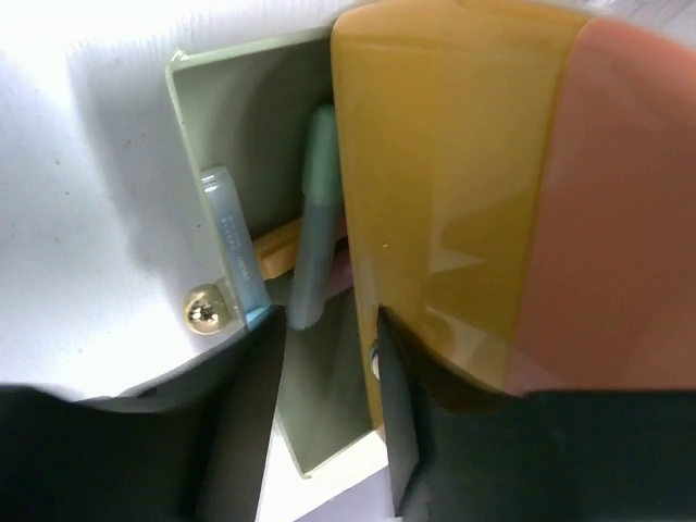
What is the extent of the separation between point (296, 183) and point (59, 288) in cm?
13.1

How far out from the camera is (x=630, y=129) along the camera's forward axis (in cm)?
7.5

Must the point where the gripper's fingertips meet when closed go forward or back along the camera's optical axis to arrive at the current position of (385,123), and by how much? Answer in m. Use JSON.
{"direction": "back", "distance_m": 0.024}

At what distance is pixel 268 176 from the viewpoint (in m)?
0.22

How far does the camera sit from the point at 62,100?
0.18 metres

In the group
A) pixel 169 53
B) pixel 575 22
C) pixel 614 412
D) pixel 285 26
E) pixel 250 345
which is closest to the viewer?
pixel 614 412

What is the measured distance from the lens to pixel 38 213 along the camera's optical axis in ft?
0.63

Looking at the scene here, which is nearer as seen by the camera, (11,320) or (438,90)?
(438,90)

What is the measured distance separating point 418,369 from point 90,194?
185 millimetres

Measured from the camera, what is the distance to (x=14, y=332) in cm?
20.9

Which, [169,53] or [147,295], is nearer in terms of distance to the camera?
[169,53]

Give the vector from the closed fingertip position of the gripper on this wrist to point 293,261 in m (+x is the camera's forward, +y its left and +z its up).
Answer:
(0.084, 0.024, 0.020)

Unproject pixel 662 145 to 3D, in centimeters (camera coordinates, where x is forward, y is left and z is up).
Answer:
(7.2, -5.4, 2.1)

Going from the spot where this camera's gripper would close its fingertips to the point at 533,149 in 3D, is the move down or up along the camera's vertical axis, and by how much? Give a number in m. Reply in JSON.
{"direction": "up", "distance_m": 0.042}

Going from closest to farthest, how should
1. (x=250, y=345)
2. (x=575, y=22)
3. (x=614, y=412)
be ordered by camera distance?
1. (x=614, y=412)
2. (x=575, y=22)
3. (x=250, y=345)

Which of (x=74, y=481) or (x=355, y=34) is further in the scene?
(x=355, y=34)

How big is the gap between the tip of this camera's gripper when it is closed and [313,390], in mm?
116

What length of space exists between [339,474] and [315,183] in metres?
0.36

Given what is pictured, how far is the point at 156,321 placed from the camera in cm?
24.9

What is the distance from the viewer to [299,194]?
23.2 cm

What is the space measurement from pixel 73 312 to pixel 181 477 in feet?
0.66

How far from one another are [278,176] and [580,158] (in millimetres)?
162

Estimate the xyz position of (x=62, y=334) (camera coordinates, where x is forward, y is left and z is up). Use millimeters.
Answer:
(223, 151, -35)

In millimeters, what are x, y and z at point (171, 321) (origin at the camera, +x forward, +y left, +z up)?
(255, 106, -32)

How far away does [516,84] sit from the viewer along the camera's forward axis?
8.9cm

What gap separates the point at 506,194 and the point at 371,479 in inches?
18.36

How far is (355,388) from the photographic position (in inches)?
10.07
